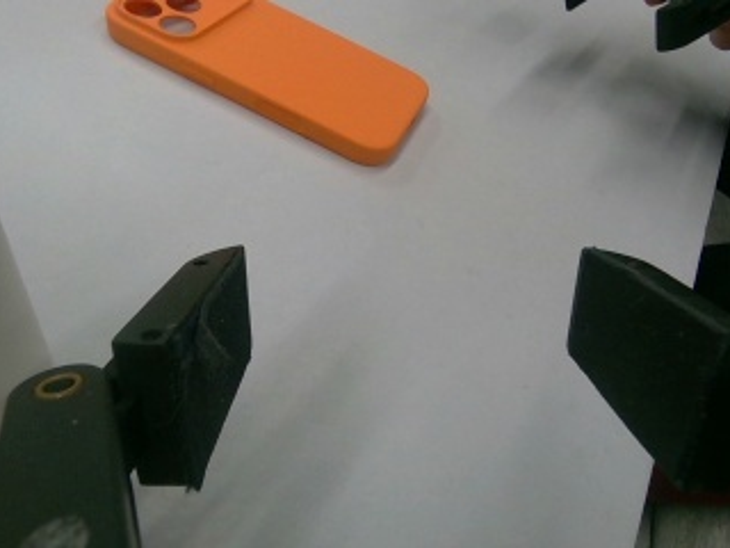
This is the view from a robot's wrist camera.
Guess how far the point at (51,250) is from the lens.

~16.6 cm

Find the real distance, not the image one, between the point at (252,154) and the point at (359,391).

~11.5 cm

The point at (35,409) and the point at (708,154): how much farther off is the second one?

~25.8 cm

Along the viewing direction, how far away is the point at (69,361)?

~14.6 cm

